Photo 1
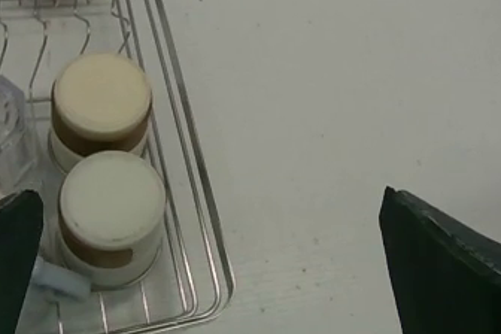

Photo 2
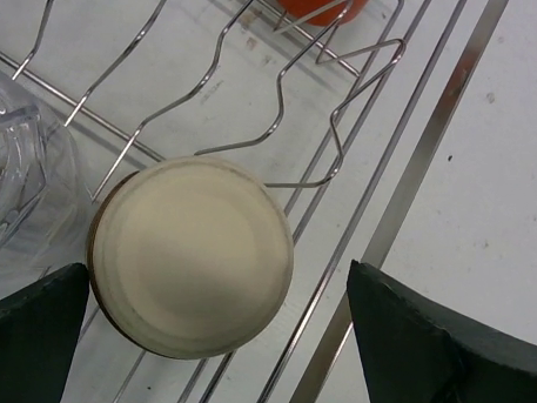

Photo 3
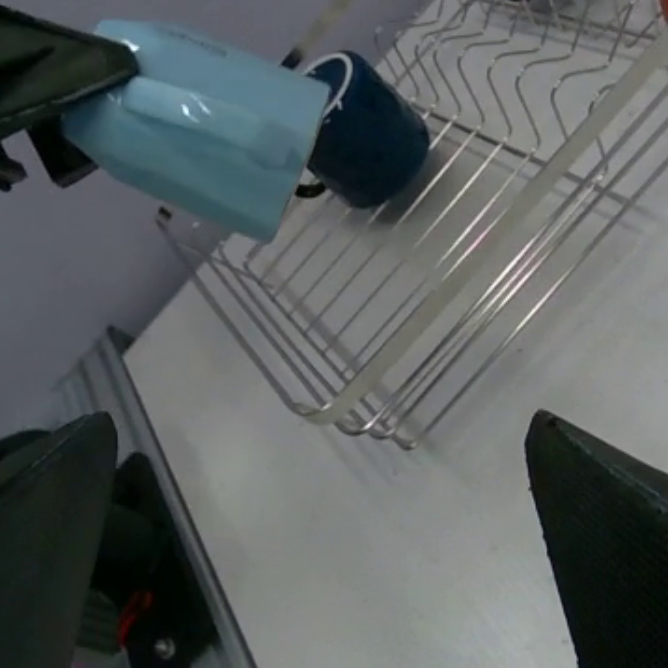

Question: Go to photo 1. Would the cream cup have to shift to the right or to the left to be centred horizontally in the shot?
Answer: right

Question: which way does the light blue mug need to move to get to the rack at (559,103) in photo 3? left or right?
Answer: right

